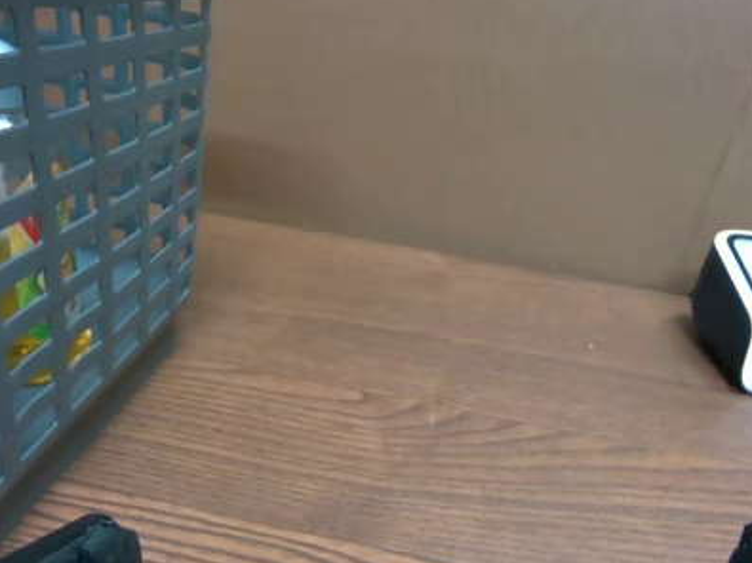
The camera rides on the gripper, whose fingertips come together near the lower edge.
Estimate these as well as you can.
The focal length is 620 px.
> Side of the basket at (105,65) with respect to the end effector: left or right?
left
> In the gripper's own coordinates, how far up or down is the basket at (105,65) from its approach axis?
0.060 metres up
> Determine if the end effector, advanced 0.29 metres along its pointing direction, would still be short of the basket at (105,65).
no
